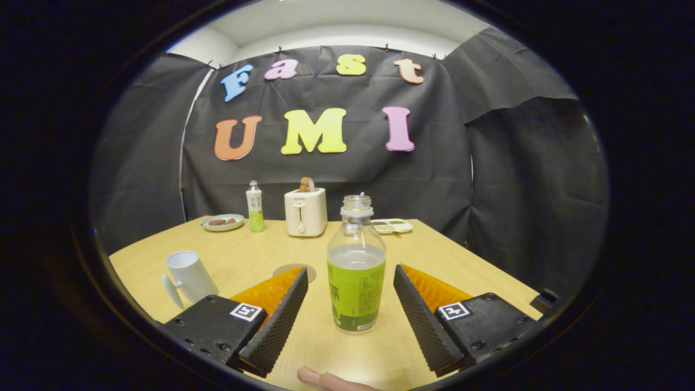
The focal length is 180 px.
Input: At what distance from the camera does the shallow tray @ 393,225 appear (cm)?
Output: 65.5
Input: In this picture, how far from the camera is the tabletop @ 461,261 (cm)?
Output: 34.6
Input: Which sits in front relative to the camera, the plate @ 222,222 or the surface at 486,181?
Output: plate @ 222,222
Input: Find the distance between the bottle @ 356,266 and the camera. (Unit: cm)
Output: 15.0
